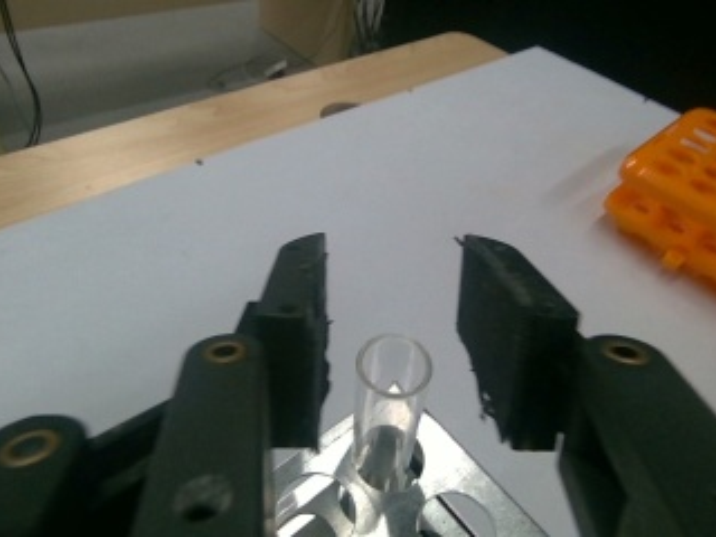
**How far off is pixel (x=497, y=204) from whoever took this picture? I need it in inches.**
12.6 in

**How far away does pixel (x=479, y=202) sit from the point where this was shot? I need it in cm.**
32.0 cm

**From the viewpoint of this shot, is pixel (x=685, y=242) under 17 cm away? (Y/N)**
N

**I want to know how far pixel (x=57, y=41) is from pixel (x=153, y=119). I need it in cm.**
184.1 cm

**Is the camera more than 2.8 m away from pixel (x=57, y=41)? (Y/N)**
N

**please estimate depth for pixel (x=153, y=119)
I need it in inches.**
14.8 in

